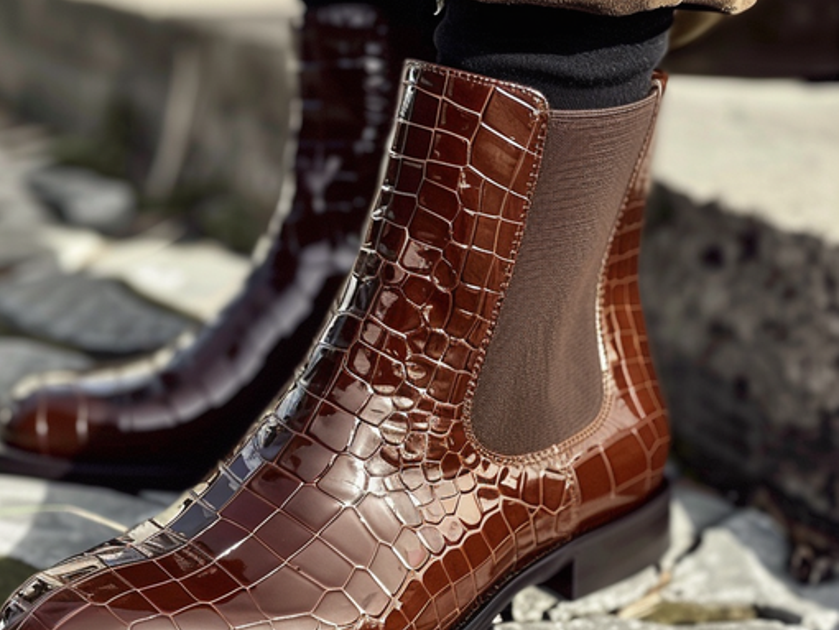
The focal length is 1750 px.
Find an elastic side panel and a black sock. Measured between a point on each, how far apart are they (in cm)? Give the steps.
Elastic side panel: pixel (560, 287), depth ≈ 70.3 cm
Black sock: pixel (556, 50), depth ≈ 64.8 cm
Difference in the image plane ≈ 8.6 cm
Depth difference = 70.3 - 64.8 = 5.5 cm
Total distance = √(difference in the image plane² + depth difference²) = √(8.6² + 5.5²) = 10.2 cm
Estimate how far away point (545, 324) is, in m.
0.708
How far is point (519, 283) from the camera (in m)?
0.683
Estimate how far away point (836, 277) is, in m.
0.877
